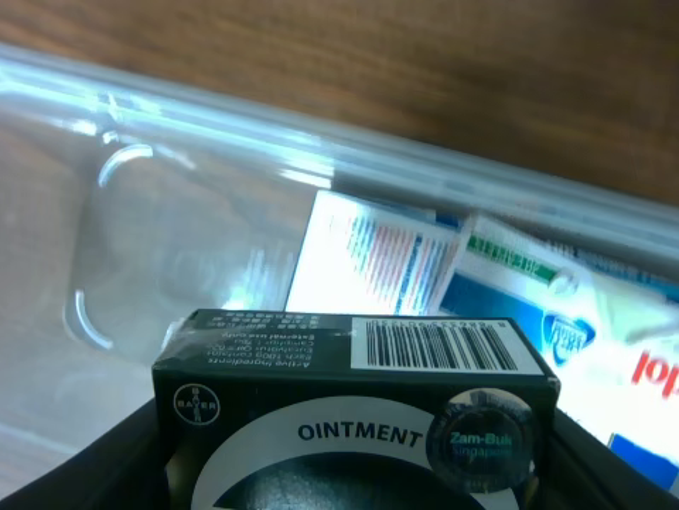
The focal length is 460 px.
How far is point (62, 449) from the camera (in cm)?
23.7
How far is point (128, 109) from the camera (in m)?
0.22
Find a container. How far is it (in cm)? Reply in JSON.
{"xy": [135, 182], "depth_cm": 22.2}
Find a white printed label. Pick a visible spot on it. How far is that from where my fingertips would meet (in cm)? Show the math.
Where the fingertips would meet: at (351, 421), depth ≈ 9.5 cm
White printed label: at (456, 346), depth ≈ 7.9 cm
Forward = object depth - fingertip depth = 7.9 - 9.5 = -1.6 cm
Right of the fingertips ≈ 1.8 cm
Down from the fingertips ≈ -1.9 cm
Straight-line distance = √(forward² + right² + down²) = √((-1.6)² + 1.8² + (-1.9)²) = 3.1 cm
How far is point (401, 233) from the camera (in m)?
0.17
